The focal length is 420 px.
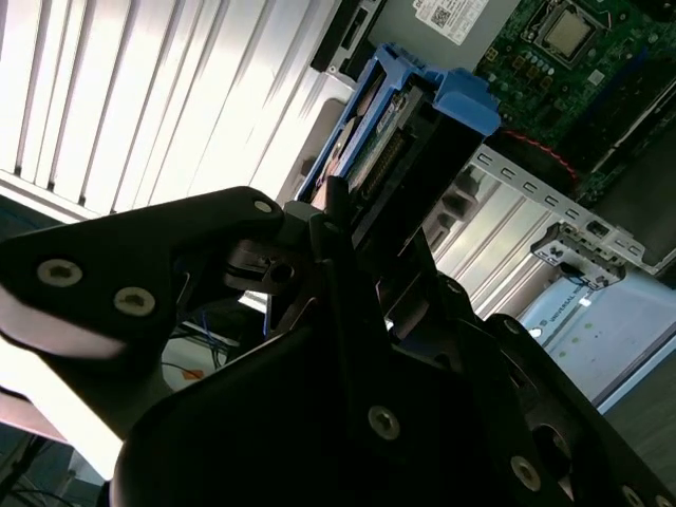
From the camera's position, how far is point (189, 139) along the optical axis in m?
0.485

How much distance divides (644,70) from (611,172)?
116 mm

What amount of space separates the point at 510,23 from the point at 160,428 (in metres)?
0.462

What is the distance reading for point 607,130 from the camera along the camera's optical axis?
39.5 cm

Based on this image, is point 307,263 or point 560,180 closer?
point 307,263

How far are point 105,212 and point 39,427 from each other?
525 mm

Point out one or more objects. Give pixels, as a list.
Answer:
- disk (395,127)

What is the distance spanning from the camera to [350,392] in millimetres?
69

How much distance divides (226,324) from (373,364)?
154.5cm

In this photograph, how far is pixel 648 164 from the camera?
1.451ft

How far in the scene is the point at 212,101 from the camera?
18.23 inches

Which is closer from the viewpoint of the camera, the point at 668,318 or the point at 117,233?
the point at 117,233

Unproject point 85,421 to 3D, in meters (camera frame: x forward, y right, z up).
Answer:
(0.066, -0.040, -0.027)

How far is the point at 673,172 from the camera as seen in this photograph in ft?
1.345

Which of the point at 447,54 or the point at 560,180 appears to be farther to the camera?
the point at 560,180

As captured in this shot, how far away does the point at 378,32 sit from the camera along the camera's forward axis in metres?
0.283

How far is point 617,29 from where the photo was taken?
0.397m

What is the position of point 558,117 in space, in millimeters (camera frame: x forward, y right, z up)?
(438, 234, 141)
